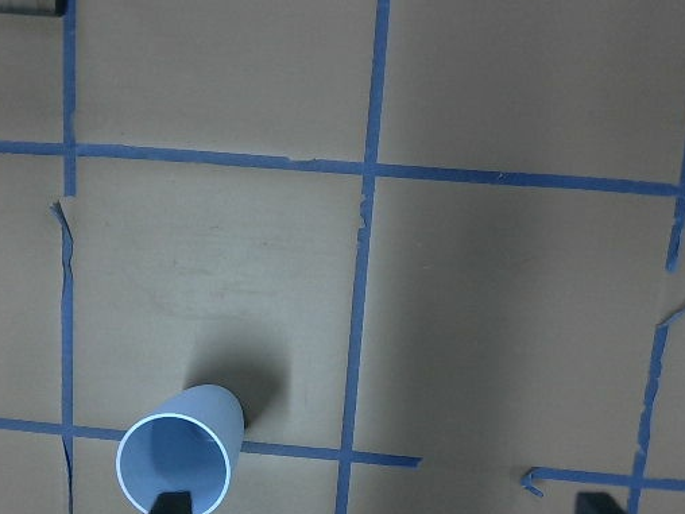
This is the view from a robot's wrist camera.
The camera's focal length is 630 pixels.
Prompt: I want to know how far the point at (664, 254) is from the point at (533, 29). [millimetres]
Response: Roughly 199 millimetres.

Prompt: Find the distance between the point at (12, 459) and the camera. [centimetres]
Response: That's 53.3 centimetres.

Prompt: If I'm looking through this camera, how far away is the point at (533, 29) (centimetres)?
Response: Looks like 47.5 centimetres.

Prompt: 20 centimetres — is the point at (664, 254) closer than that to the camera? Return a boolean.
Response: false

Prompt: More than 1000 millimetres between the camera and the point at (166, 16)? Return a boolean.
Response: false

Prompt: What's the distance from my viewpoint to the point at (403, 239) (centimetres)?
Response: 49.7 centimetres or so.

